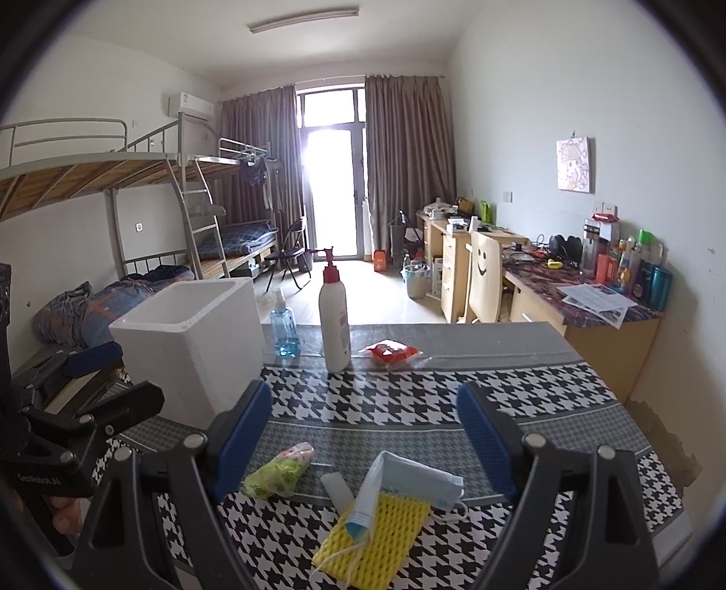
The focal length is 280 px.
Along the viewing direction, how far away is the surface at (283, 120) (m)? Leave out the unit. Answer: 3.10
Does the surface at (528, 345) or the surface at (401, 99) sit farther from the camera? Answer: surface at (401, 99)
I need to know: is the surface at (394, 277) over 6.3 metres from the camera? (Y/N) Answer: N
